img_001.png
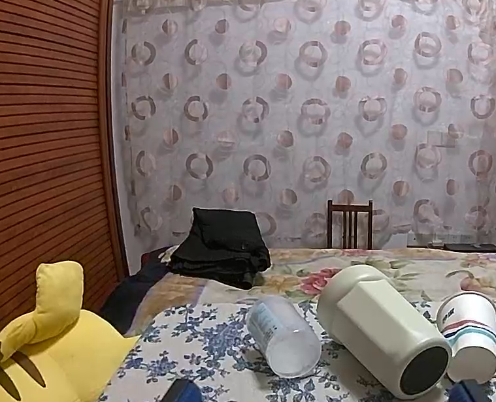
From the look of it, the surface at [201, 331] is 0.47 meters from the camera.
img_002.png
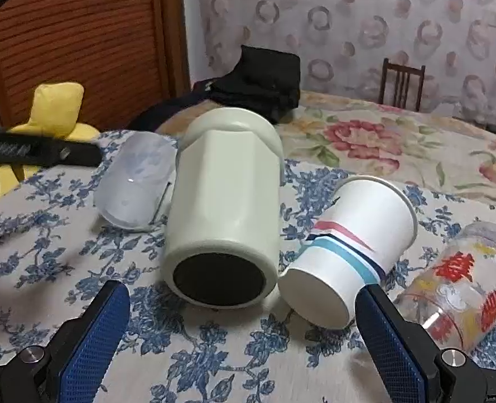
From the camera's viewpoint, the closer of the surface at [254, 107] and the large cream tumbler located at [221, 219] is the large cream tumbler located at [221, 219].
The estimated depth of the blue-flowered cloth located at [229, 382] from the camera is 0.18 meters.
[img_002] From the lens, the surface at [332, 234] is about 0.19 meters away.
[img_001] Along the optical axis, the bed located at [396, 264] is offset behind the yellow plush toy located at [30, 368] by 0.81 meters.
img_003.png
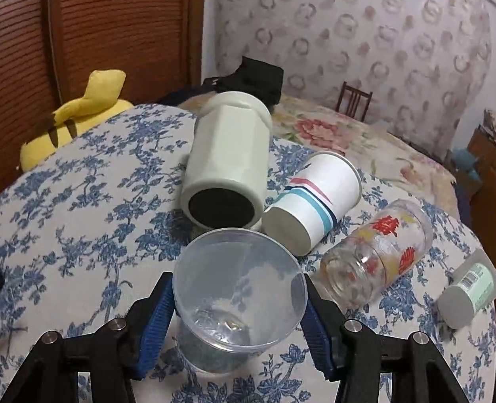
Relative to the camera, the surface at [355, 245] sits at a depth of 0.17 meters.
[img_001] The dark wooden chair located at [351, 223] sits 2.19 meters from the camera.
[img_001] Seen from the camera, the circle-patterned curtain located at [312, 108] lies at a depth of 2.12 meters.
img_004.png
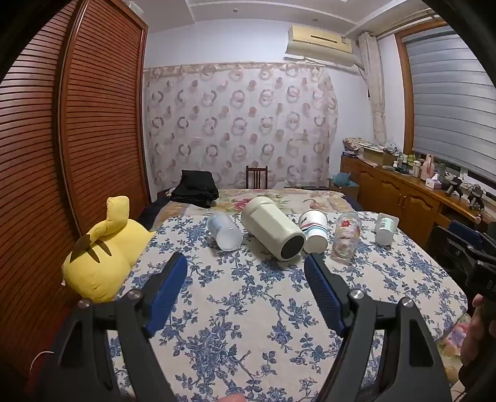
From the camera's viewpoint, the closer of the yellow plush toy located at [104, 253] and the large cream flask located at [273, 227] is the large cream flask.
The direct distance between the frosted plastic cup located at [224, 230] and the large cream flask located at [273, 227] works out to 0.10 meters.
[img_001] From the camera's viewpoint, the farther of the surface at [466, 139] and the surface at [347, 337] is the surface at [466, 139].
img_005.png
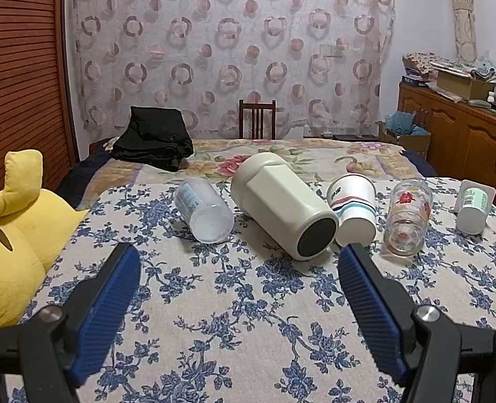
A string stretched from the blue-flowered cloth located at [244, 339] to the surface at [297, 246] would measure 0.12 meters.
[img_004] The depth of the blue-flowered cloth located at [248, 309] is 0.25 meters.
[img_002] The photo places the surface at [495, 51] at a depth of 1.38 meters.
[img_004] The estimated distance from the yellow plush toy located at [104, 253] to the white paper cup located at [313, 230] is 0.62 meters.
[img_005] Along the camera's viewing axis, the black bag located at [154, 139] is 1.27 meters out.
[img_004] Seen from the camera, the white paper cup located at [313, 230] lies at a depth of 0.36 meters.
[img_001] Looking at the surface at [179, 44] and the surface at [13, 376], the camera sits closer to the surface at [13, 376].
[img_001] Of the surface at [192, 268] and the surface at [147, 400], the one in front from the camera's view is the surface at [147, 400].
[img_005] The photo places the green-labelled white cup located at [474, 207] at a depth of 0.38 meters.
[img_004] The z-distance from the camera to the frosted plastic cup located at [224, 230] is 0.37 meters.
